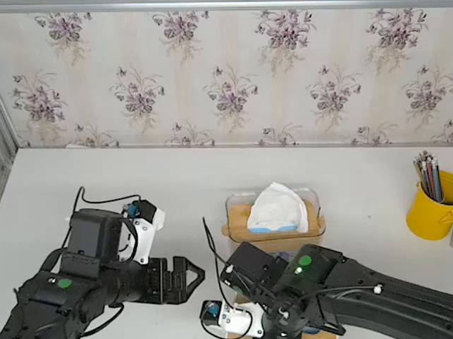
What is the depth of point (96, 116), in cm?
120.9
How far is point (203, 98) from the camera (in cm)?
117.5
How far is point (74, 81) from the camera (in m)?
1.14
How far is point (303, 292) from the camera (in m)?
0.57
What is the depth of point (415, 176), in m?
0.99
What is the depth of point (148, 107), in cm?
119.5
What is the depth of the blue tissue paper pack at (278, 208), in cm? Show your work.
Opposite edges: (250, 208), (305, 208)
True size ≈ 10.4 cm
Apparent size = 305 − 250 = 55 px
Focal length ≈ 510 px
Distance = focal length × true size ÷ apparent size = 510 × 10.4 ÷ 55 = 96.4 cm
